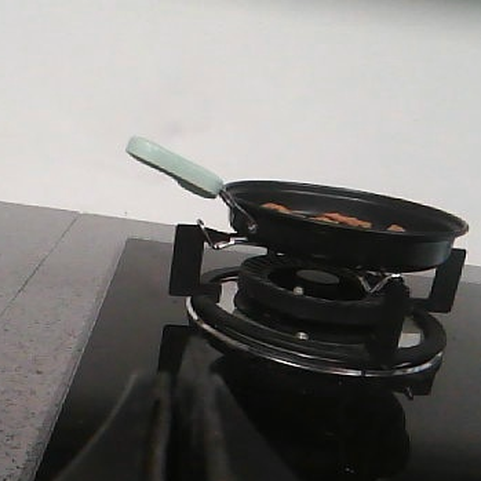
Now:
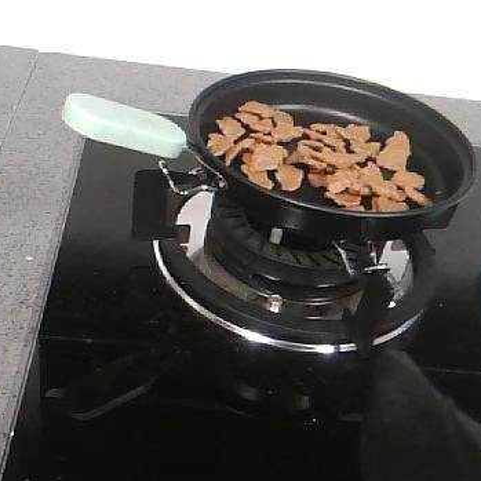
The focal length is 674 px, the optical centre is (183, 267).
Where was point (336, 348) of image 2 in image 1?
[362, 372]
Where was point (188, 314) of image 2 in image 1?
[220, 349]
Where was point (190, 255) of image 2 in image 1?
[221, 307]
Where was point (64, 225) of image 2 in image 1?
[105, 296]
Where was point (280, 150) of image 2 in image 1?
hidden
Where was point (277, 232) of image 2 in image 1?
[300, 288]
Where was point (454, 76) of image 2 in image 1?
hidden
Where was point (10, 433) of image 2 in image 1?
[61, 402]
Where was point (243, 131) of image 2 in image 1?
hidden
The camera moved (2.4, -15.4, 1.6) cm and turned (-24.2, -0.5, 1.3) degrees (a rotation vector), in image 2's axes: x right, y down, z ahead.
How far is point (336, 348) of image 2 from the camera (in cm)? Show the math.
In image 1: (362, 372)
Lens distortion: small
Corrected for the turn = (362, 372) rotated by (24.2, 0.5, -1.3) degrees = (372, 78)
Disparity in y = 78 - 348 = -270 px
Pixels from centre = 78 - 267 = -189 px
Depth = (focal length * move down - pixels from centre * move ahead) / disparity = (674 * (-15.4) - (-189) * 1.6) / (-270) = (-10379.6 - (-302.4)) / (-270) = -10077.2 / (-270) = 37.3 cm
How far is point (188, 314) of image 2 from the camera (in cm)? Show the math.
In image 1: (220, 349)
Lens distortion: small
Corrected for the turn = (220, 349) rotated by (24.2, 0.5, -1.3) degrees = (226, 57)
Disparity in y = 57 - 314 = -257 px
Pixels from centre = 57 - 267 = -210 px
Depth = (focal length * move down - pixels from centre * move ahead) / disparity = (674 * (-15.4) - (-210) * 1.6) / (-257) = (-10379.6 - (-336)) / (-257) = -10043.6 / (-257) = 39.1 cm
